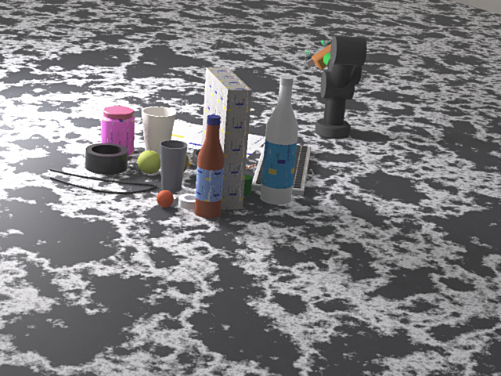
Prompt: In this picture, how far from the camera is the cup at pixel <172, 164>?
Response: Approximately 2.27 m

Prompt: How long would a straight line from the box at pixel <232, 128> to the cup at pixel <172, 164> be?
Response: Approximately 0.20 m

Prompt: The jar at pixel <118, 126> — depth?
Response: Approximately 2.48 m

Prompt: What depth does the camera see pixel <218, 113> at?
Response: Approximately 2.20 m

